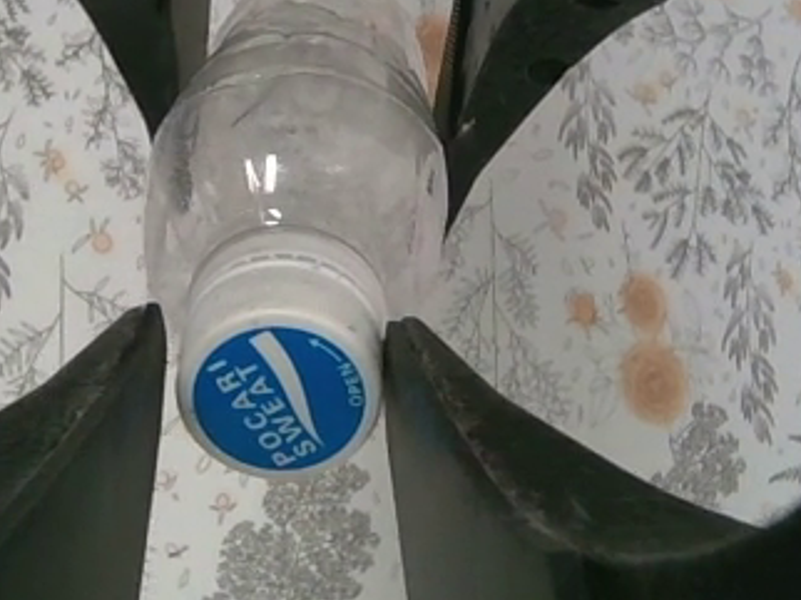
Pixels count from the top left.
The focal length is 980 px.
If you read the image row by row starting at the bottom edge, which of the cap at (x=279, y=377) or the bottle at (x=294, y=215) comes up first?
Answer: the cap
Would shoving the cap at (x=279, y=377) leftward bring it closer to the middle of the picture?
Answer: no
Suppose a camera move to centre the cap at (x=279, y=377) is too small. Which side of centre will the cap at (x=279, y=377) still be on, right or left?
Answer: left
